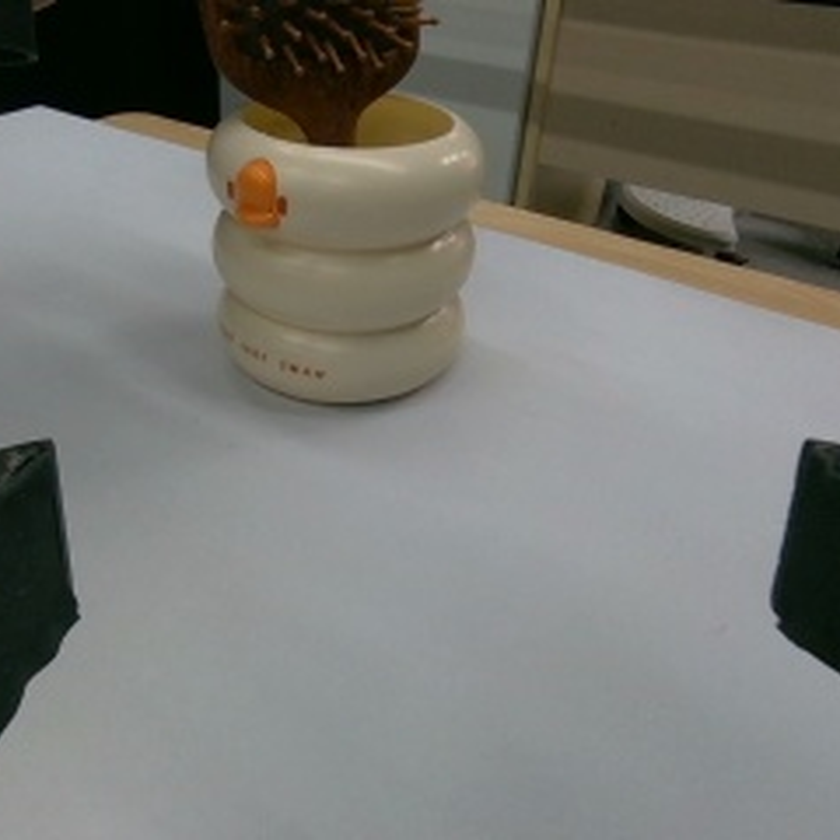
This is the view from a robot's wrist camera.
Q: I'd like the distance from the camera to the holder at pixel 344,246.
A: It's about 10.2 in away.
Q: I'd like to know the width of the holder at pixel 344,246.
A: Close to 3.8 in.
